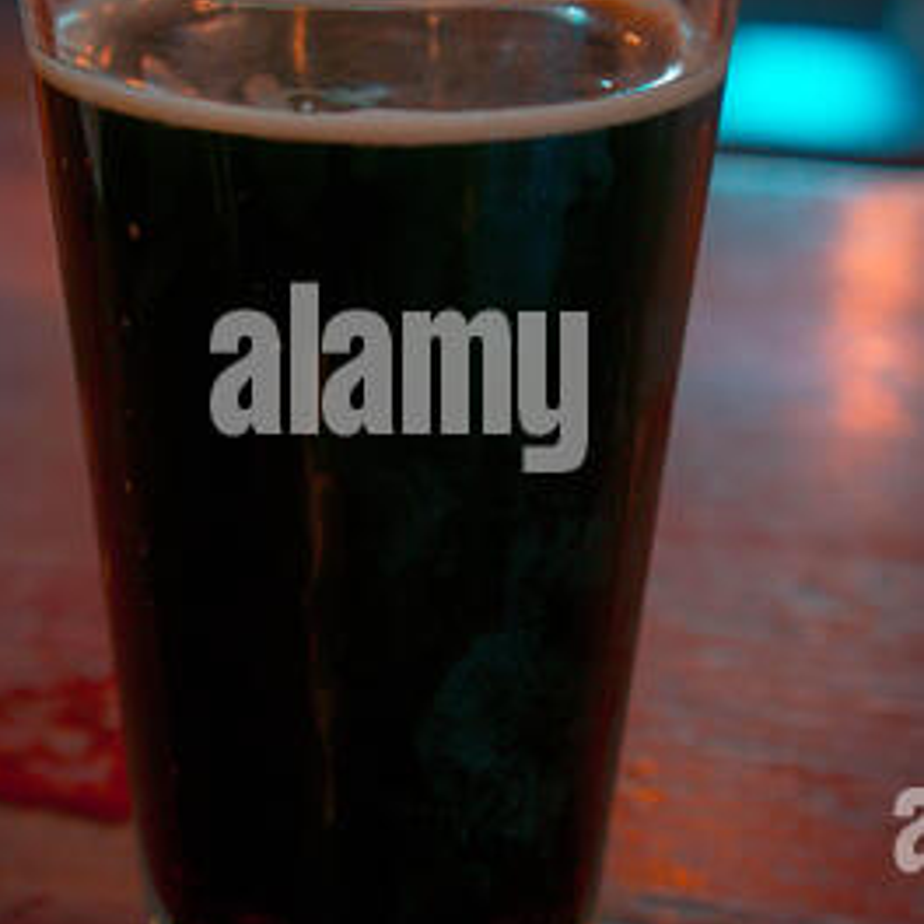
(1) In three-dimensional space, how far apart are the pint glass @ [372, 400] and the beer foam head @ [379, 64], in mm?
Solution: 41 mm
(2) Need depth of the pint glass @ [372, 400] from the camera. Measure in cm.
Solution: 33.8 cm
